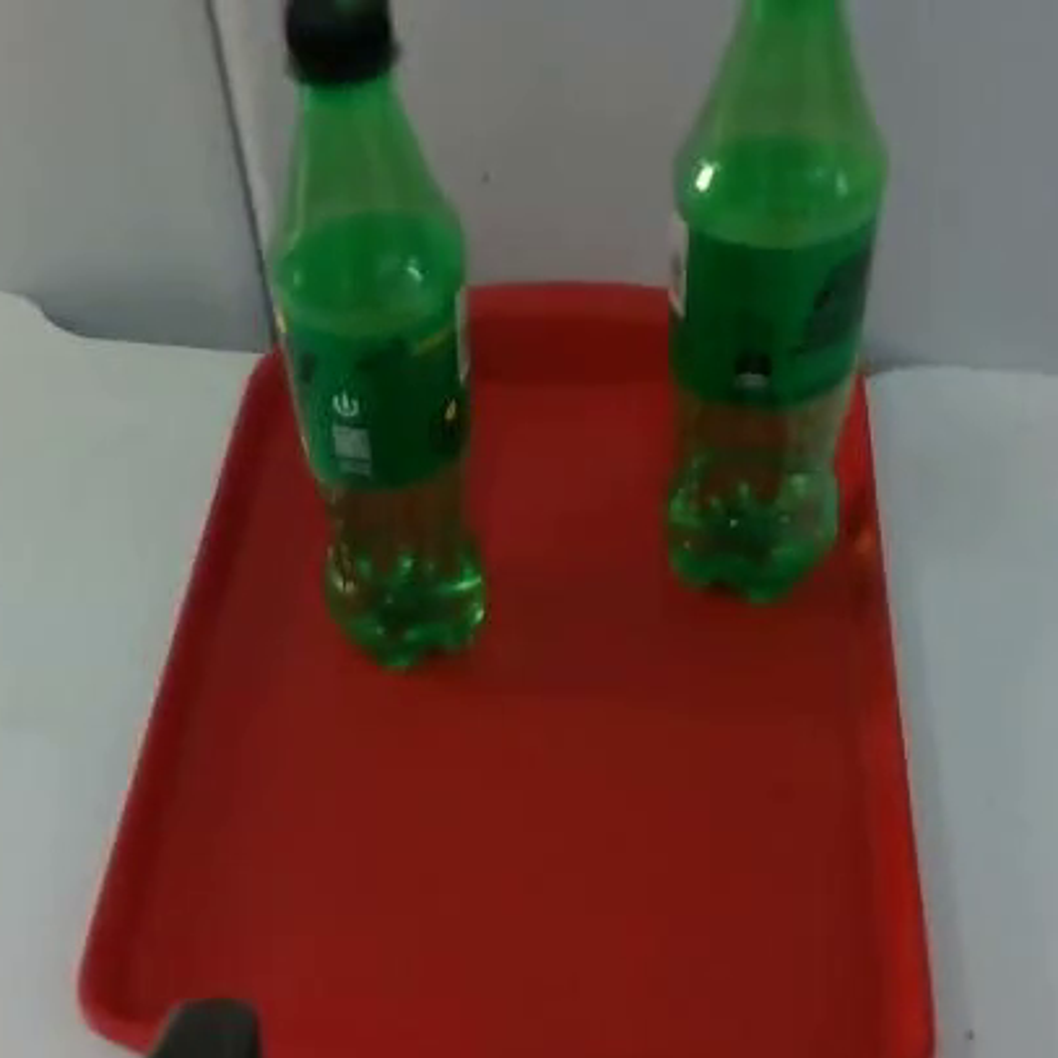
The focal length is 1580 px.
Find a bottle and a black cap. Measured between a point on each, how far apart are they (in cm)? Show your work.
Bottle: at (367, 261), depth ≈ 45.4 cm
Black cap: at (362, 45), depth ≈ 41.7 cm
Gap in the image plane ≈ 4.6 cm
Depth gap = 45.4 − 41.7 = 3.7 cm
Straight-line distance = √(gap in the image plane² + depth gap²) = √(4.6² + 3.7²) = 5.9 cm
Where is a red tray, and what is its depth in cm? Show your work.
Location: (575, 877)
Edges: (154, 710), (898, 710)
Apparent span = 898 − 154 = 744 px
Actual span ≈ 25.5 cm
Depth = focal length × actual span / apparent span = 1580 × 25.5 / 744 = 54.2 cm
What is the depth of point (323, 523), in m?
0.637
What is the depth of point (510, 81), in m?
0.620
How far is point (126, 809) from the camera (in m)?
0.538
